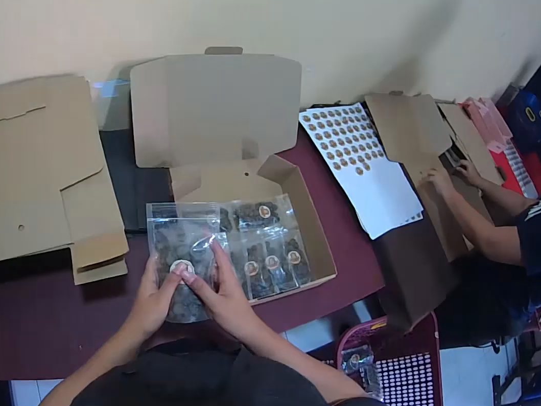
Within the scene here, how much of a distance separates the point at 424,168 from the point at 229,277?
1.091m

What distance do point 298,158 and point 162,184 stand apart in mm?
423

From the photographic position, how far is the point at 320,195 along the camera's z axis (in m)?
0.902

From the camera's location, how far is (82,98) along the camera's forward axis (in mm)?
545

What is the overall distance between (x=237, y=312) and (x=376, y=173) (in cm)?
78.9

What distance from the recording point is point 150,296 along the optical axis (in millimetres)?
382

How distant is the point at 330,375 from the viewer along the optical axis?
41.2 centimetres

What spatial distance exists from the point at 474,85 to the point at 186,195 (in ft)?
6.228

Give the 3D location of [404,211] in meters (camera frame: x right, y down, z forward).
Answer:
(0.462, 0.040, 1.002)

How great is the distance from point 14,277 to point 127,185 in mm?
359

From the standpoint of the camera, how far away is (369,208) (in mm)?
941

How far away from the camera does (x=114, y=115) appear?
720 millimetres

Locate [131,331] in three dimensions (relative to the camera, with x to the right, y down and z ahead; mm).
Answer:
(-175, 179, 367)

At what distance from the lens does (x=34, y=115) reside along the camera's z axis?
19.33 inches

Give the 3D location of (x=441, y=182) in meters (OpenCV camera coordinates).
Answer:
(0.591, -0.051, 0.950)

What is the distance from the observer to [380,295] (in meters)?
0.906

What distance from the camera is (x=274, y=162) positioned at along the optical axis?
848 millimetres

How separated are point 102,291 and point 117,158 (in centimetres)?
33.8
